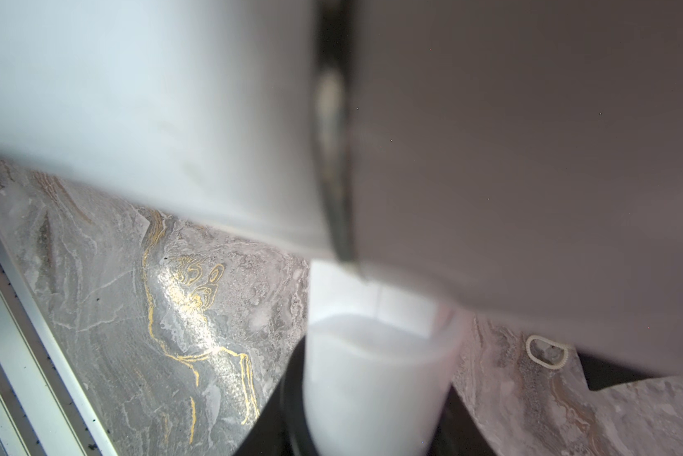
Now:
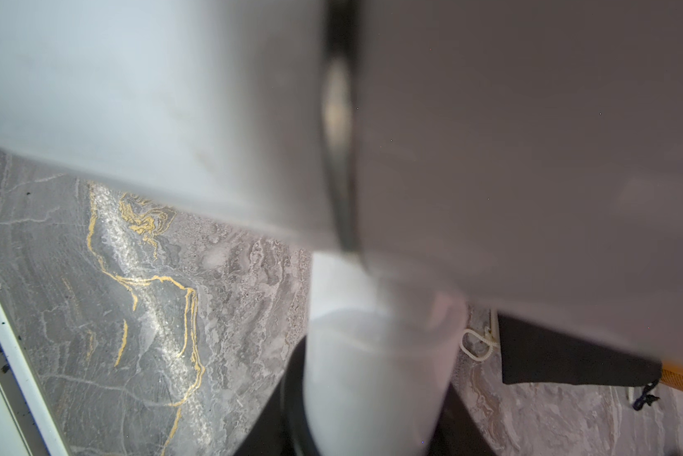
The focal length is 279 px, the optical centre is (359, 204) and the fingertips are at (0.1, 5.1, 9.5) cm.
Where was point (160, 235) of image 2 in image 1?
[208, 309]
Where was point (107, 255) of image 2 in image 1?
[167, 339]
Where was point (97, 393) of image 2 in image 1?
out of view
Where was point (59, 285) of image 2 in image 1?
[132, 375]
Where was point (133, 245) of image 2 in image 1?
[186, 324]
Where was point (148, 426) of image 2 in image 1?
out of view
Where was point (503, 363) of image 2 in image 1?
[584, 366]
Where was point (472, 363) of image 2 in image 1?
[548, 372]
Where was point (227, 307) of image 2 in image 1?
[279, 364]
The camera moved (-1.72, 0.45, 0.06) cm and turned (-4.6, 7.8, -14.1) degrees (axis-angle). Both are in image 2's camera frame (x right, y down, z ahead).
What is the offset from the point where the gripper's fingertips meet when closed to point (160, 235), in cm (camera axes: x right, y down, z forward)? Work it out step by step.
Match in image 1: (208, 309)
Lens distortion: small, but non-square pixels can throw off triangulation
Depth ≈ 23.2 cm
Right of the camera ≈ -16.7 cm
Down from the camera ≈ 2.4 cm
Offset = (right, down, depth) - fingertips = (-16.7, 2.4, 23.2) - (0.1, 5.1, 9.5) = (-16.8, -2.7, 13.7) cm
Is that point where the fingertips would close? no
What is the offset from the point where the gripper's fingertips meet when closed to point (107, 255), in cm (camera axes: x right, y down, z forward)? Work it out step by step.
Match in image 1: (167, 339)
Lens distortion: small, but non-square pixels can throw off triangulation
Depth ≈ 22.0 cm
Right of the camera ≈ -20.0 cm
Down from the camera ≈ 3.8 cm
Offset = (right, down, depth) - fingertips = (-20.0, 3.8, 22.0) - (0.1, 5.1, 9.5) = (-20.1, -1.3, 12.5) cm
Is that point where the fingertips would close? no
